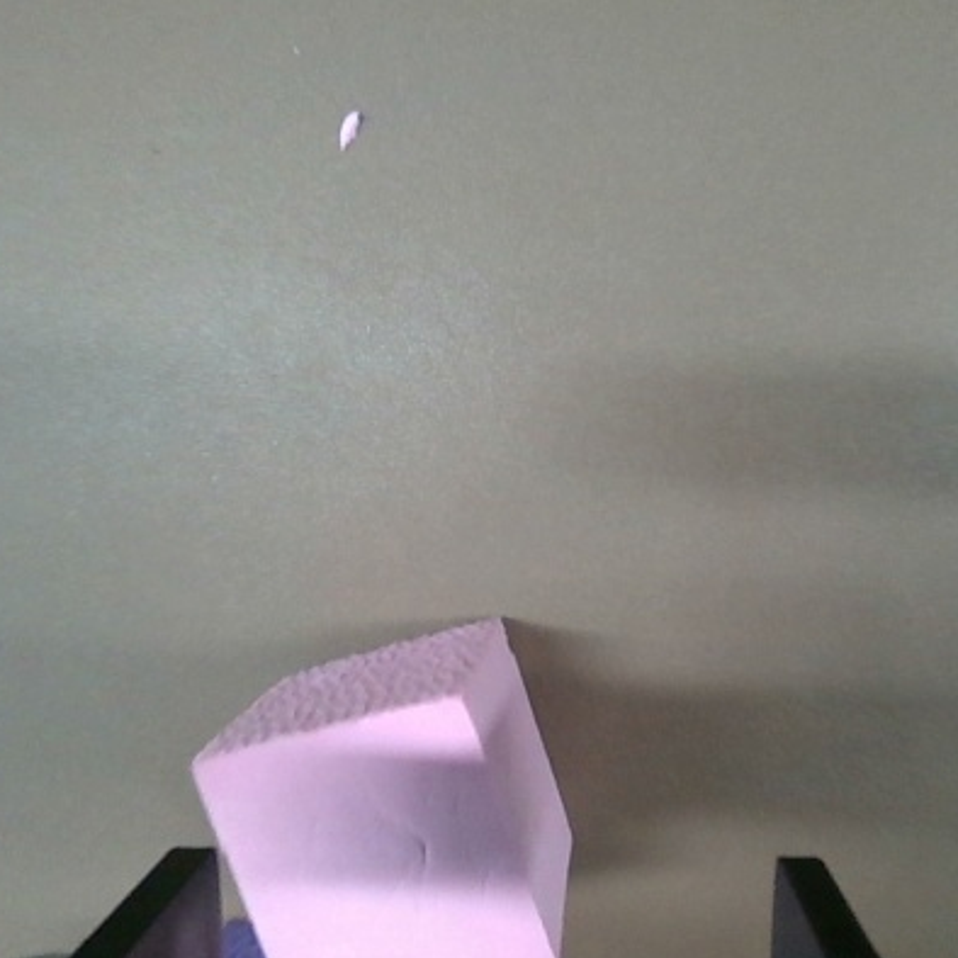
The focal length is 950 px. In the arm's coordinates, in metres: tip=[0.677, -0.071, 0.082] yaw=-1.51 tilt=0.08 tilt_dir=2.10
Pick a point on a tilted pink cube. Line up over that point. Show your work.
Tilted pink cube: pixel (395, 820)
Going straight down, the gripper lands at: (513, 850)
Offset right in the image ≈ -0.024 m
Offset up in the image ≈ 0.005 m
Image right, in the arm's axes = (cos(yaw), sin(yaw)) = (cos(-1.51), sin(-1.51)) = (0.061, -0.998)
Image up, in the arm's axes = (-sin(yaw), cos(yaw)) = (0.998, 0.061)
Move = offset right × image right + offset up × image up = -0.024 × (0.061, -0.998) + 0.005 × (0.998, 0.061) = (0.004, 0.024) m
Goal = tip + move = (0.677, -0.071) + (0.004, 0.024) = (0.681, -0.047) m
Distance to move = √(0.004² + 0.024²) = 0.024 m
Lined up before the move (within 0.02 m)? 0.024 ≥ 0.02, so no
